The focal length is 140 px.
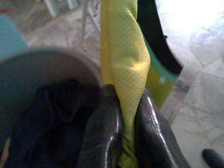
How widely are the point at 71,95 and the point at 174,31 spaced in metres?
1.032

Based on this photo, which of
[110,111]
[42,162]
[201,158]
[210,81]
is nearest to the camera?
[110,111]

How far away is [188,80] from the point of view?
2.816 feet

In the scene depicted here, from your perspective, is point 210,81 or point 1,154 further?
point 210,81

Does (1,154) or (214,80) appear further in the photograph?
(214,80)

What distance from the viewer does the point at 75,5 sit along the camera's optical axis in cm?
134.6

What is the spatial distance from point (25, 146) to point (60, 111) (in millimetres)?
97

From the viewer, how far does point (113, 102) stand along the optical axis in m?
0.066

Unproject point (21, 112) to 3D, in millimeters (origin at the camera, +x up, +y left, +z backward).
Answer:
(-78, 245, -375)

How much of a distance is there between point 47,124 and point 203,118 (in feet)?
2.521

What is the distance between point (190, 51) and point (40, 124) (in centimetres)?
99.9

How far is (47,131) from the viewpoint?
0.888ft

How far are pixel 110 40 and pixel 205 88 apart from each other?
3.004 ft

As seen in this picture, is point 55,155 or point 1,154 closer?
point 55,155

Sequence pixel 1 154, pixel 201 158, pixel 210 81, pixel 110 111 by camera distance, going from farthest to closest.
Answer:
pixel 210 81
pixel 201 158
pixel 1 154
pixel 110 111

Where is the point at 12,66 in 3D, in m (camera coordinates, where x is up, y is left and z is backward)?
(0.037, 0.228, -0.319)

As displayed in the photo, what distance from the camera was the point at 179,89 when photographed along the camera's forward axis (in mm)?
835

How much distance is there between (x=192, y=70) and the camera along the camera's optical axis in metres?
0.887

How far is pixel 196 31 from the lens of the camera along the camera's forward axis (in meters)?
1.050

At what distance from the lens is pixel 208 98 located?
794 mm

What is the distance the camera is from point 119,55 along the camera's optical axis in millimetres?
77

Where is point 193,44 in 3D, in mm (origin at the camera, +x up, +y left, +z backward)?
(267, -559, -991)
